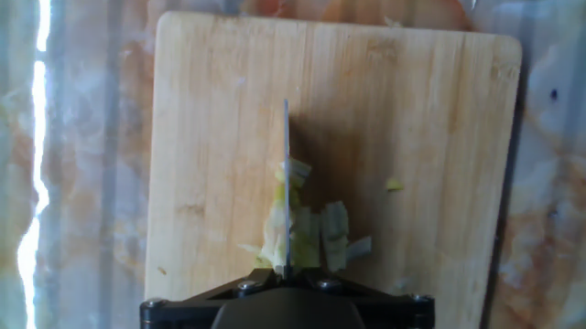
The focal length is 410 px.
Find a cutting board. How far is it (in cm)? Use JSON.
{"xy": [399, 92], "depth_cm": 26.9}
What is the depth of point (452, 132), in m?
0.272
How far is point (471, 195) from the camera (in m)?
0.277
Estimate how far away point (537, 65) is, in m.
0.281
